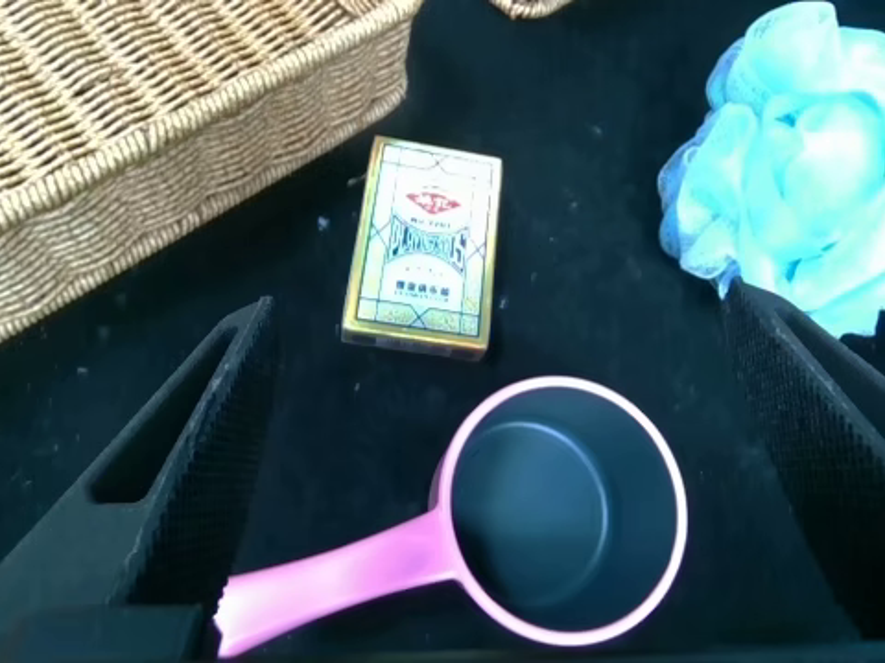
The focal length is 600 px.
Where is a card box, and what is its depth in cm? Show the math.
Position in the image: (424, 244)
Edge pixels: (356, 238), (495, 258)
Span in the image = sqrt((495 - 356)**2 + (258 - 238)**2) = 140 px
Physical span ~ 6.0 cm
Distance from the camera = focal length * physical span / span in the image = 600 * 6.0 / 140 = 25.7 cm
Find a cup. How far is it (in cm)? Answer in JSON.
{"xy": [561, 507], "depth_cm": 24.9}
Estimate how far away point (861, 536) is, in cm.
7.9
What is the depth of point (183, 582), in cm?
7.7
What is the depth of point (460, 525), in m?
0.24
